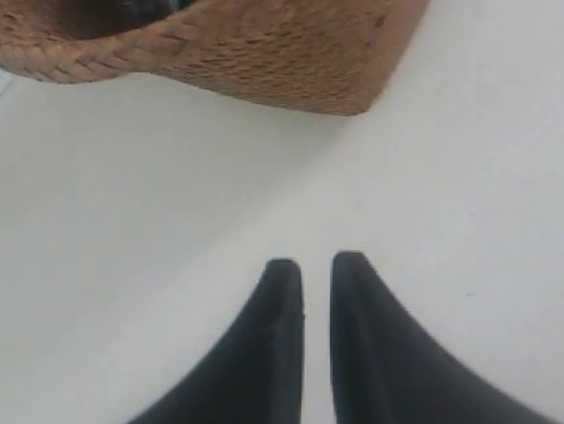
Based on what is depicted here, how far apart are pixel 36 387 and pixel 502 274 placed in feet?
1.245

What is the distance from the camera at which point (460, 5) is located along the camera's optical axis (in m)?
0.445

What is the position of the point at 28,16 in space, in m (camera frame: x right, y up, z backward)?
(-0.130, 0.100, -0.335)

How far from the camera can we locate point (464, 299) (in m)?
0.429

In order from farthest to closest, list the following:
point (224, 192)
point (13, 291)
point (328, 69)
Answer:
1. point (13, 291)
2. point (224, 192)
3. point (328, 69)

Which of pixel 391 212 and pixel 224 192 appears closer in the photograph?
pixel 391 212

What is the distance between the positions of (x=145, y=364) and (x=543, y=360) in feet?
0.951

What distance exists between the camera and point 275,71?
346 mm

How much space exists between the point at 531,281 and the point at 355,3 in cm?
21.5

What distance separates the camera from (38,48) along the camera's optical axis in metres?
0.273

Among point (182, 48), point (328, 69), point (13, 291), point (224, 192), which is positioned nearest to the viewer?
point (182, 48)

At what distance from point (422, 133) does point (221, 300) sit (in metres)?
0.194

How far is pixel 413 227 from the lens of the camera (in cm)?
44.6

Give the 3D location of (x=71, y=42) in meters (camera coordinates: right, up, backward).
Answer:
(-0.086, 0.069, -0.266)

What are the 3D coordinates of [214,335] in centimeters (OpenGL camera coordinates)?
(-5.0, -9.2, -49.3)

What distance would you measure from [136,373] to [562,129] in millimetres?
358

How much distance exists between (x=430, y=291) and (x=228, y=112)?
0.679ft

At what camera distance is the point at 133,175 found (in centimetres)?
53.4

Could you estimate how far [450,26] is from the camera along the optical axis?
0.447 meters

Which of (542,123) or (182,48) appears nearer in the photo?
(182,48)

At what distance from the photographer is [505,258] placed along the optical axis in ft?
1.381

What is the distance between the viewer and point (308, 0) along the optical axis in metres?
0.284

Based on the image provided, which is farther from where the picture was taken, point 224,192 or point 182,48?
point 224,192
